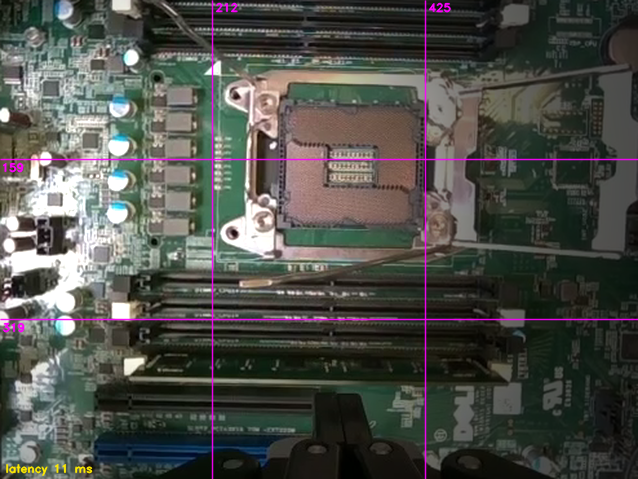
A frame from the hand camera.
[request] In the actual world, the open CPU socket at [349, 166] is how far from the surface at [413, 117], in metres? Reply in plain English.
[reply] My estimate is 0.032 m.
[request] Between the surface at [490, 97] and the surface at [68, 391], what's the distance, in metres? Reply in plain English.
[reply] Around 0.212 m.
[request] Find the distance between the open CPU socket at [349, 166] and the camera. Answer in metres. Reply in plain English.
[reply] Approximately 0.207 m.
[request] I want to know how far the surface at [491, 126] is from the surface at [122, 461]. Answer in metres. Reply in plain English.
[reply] My estimate is 0.201 m.
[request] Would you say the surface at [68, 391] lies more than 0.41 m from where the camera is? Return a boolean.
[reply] False
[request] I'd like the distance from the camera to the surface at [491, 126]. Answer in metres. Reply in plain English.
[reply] 0.210 m.
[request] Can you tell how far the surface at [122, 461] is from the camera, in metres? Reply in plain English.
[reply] It's roughly 0.201 m from the lens.
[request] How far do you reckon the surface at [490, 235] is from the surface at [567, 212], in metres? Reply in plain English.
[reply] roughly 0.033 m
